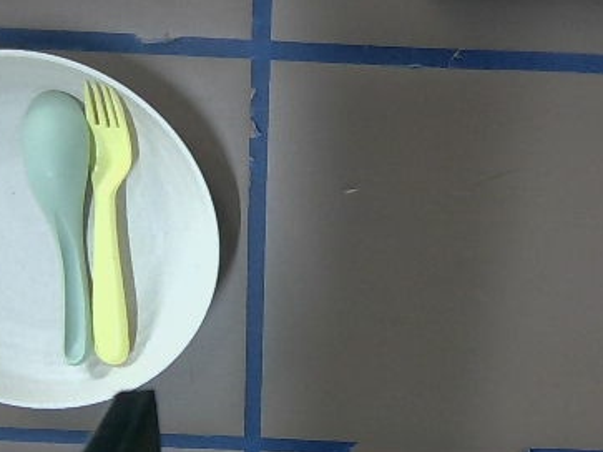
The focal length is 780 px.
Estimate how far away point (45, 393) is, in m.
0.449
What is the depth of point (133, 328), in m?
0.442
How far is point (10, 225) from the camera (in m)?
0.434
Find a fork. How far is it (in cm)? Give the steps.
Location: (105, 112)
Endpoints: (107, 84), (116, 363)
Apparent span = √((116 − 107)² + (363 − 84)²) = 279 px
True span ≈ 15.6 cm
Distance from the camera = focal length × true span ÷ apparent span = 780 × 15.6 ÷ 279 = 43.6 cm
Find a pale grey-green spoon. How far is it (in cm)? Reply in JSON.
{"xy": [57, 138], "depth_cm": 40.1}
